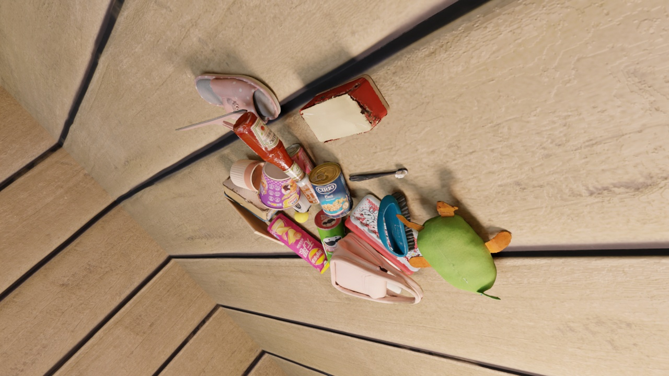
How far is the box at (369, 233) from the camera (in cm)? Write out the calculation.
Edge pixels: (350, 214), (419, 269)
Actual size across the view ~ 20.5 cm
Size in the image = sqrt((419 - 350)**2 + (269 - 214)**2) = 88 px
Focal length ~ 480 px
Depth = focal length * actual size / size in the image = 480 * 20.5 / 88 = 111.8 cm
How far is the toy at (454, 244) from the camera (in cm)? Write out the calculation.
Edge pixels: (397, 215), (498, 299)
Actual size across the view ~ 25.9 cm
Size in the image = sqrt((498 - 397)**2 + (299 - 215)**2) = 131 px
Depth = focal length * actual size / size in the image = 480 * 25.9 / 131 = 94.9 cm
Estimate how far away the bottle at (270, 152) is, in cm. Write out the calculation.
Edge pixels: (239, 117), (306, 184)
Actual size across the view ~ 20.7 cm
Size in the image = sqrt((306 - 239)**2 + (184 - 117)**2) = 95 px
Depth = focal length * actual size / size in the image = 480 * 20.7 / 95 = 104.6 cm
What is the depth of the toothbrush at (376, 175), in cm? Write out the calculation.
Edge pixels: (349, 180), (408, 172)
Actual size across the view ~ 12.5 cm
Size in the image = sqrt((408 - 349)**2 + (180 - 172)**2) = 60 px
Depth = focal length * actual size / size in the image = 480 * 12.5 / 60 = 100.0 cm
